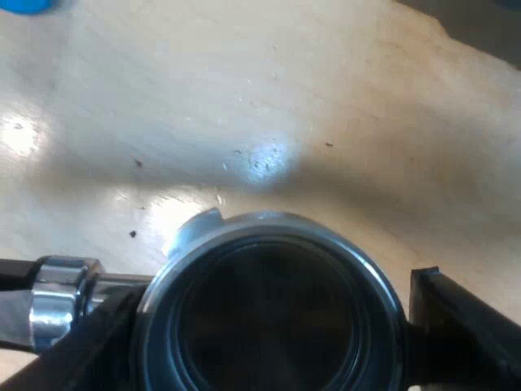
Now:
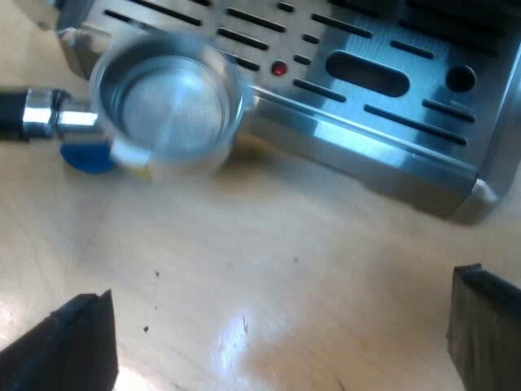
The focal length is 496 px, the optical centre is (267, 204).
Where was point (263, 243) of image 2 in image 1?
[289, 123]
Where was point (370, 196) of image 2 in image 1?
[452, 48]
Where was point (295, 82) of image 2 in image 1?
out of view
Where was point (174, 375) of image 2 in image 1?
hidden
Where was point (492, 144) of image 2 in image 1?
out of view
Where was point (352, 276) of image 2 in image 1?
[415, 169]
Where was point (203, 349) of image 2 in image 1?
hidden
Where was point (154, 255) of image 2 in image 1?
[141, 140]
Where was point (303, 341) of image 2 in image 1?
hidden
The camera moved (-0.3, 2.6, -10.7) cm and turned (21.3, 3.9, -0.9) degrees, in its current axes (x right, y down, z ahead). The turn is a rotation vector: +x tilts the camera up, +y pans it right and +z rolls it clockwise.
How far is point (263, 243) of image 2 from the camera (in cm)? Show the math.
Same point in image 1: (289, 123)
Lens distortion: small
Corrected for the turn = (289, 123) rotated by (-21.3, -3.9, 0.9) degrees = (255, 310)
Parallax in y = 310 - 243 = 67 px
Pixels from centre = 310 - 204 = 106 px
Depth = (focal length · move down - pixels from centre · move ahead) / parallax = (496 · 2.6 - 106 · (-10.7)) / 67 = (1289.6 - (-1134.2)) / 67 = 2423.8 / 67 = 36.2 cm
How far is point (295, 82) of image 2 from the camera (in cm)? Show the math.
Same point in image 1: out of view, so can't triangulate
Estimated depth ≈ 32.6 cm
